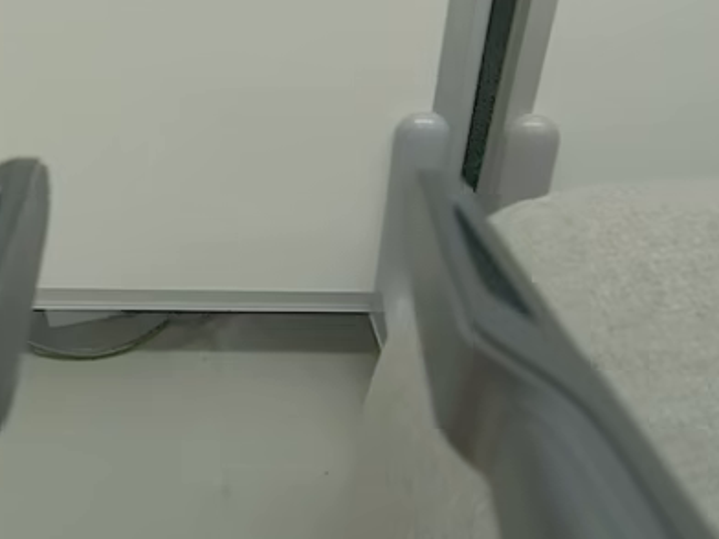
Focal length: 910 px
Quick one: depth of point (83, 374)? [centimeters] 74.7
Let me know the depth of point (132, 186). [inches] 25.8
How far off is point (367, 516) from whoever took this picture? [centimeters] 39.5
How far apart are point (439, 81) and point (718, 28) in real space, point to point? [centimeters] 19.7
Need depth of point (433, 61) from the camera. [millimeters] 634
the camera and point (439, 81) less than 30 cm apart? Nope.
